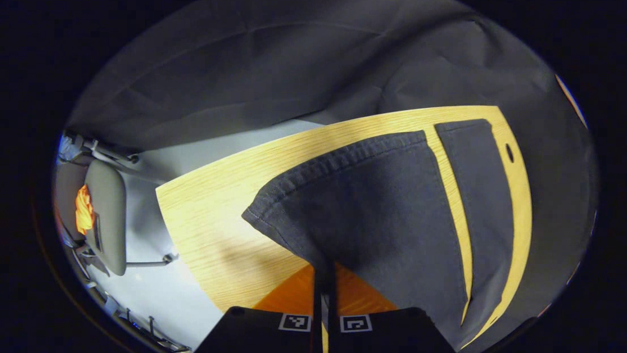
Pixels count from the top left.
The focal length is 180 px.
1. The point at (x=409, y=85) farther than the stitched cuff near (x=332, y=161) by? Answer in a sentence.
Along the viewing axis, the point at (x=409, y=85) lies beyond the stitched cuff near (x=332, y=161) by 412 millimeters.
2. In this picture, how far from the camera is the point at (x=383, y=257)? Answer in a sentence.
Looking through the camera, the point at (x=383, y=257) is about 129 millimeters away.
3. Which one's nearer, the point at (x=220, y=293) or the point at (x=251, y=59)? Answer in a sentence.
The nearer to the camera, of the point at (x=220, y=293) and the point at (x=251, y=59), is the point at (x=220, y=293).
4. Not the pixel distance, the real one: how far is the point at (x=423, y=184) from the stitched cuff near (x=332, y=161)? Answer in a sentence.
The estimated distance from the stitched cuff near (x=332, y=161) to the point at (x=423, y=184) is 95 millimeters.
5. which one closer to camera, the point at (x=250, y=118) or the point at (x=423, y=184)? Answer in a sentence.
Depth-wise, of the point at (x=250, y=118) and the point at (x=423, y=184), the nearer is the point at (x=423, y=184).
6. What's the as-the-crow-flies distance from the point at (x=220, y=293) to the point at (x=383, y=257)? Answer in a sentence.
The point at (x=220, y=293) and the point at (x=383, y=257) are 148 millimeters apart.
7. How far do you reckon the point at (x=251, y=59) is from the point at (x=409, y=85)? Answer in a sentence.
The distance separating the point at (x=251, y=59) and the point at (x=409, y=85) is roughly 564 millimeters.
